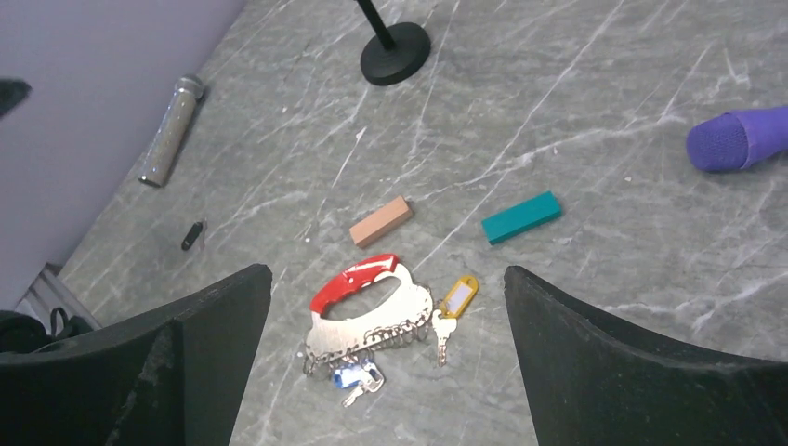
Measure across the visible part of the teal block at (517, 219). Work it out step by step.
Actual size ≈ 7.4 cm
Edges: (486, 233), (557, 202)
Size in the image = √((557 - 486)² + (233 - 202)²) = 77 px
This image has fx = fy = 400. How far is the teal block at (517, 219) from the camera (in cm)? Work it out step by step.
Depth = focal length × actual size / size in the image = 400 × 7.4 / 77 = 38.4 cm
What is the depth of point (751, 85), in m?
0.373
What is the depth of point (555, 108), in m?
0.451
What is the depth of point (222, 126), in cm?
71.9
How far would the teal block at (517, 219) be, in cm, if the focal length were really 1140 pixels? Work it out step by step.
Depth = focal length × actual size / size in the image = 1140 × 7.4 / 77 = 109.6 cm
